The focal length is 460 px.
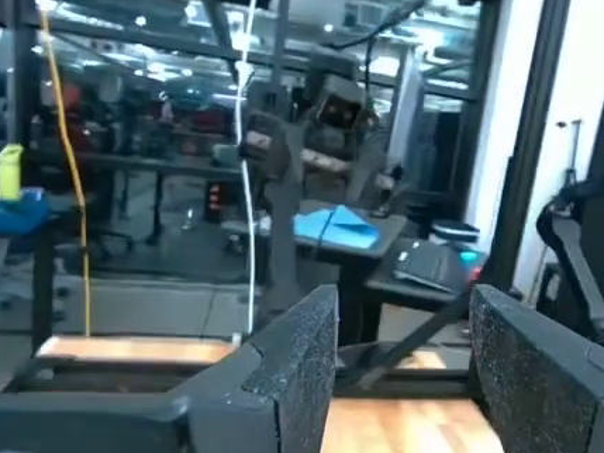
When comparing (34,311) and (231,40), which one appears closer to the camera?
(34,311)

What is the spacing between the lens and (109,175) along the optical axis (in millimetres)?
3561

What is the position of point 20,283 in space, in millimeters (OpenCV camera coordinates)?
(-1598, 326, 2823)

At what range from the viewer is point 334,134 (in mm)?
512

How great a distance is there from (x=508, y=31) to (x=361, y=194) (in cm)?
354.9

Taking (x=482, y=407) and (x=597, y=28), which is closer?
(x=482, y=407)

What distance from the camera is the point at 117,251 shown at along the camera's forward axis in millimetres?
3679

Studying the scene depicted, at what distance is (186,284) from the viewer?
3.593m

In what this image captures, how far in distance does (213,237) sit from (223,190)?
0.379 metres

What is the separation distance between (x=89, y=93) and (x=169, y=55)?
620mm

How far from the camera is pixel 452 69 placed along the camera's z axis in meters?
3.521

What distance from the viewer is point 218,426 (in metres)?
0.042

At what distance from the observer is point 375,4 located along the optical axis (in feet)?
11.017

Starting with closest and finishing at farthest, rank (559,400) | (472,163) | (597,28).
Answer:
(559,400) < (597,28) < (472,163)

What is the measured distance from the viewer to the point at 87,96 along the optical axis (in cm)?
341.8

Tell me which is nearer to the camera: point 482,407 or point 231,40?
point 482,407

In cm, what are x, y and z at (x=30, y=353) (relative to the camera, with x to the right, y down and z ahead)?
(-134.6, 63.8, 246.0)

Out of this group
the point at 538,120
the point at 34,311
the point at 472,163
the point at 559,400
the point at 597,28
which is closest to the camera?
the point at 559,400

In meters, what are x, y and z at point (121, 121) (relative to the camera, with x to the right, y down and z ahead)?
(-1.293, -0.764, 3.486)

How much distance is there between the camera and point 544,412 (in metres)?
0.067

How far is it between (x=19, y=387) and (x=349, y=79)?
64.0cm

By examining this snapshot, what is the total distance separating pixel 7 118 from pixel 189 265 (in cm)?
154.3

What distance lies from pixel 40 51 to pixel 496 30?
327.3cm
